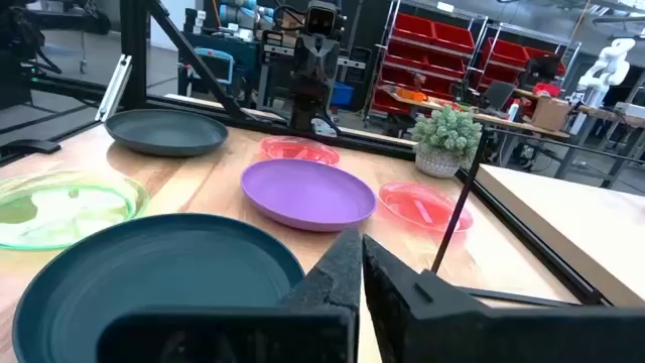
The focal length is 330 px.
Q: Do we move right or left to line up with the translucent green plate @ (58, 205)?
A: left
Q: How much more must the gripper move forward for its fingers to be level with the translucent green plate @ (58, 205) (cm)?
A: roughly 22.5 cm
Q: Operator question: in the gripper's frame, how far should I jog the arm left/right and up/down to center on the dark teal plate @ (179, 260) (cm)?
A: left: 14.4 cm / down: 11.5 cm
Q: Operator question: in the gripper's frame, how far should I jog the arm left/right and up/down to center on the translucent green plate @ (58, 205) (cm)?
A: left: 30.0 cm / down: 9.0 cm
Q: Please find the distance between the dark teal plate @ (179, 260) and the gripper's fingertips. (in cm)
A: roughly 24.3 cm
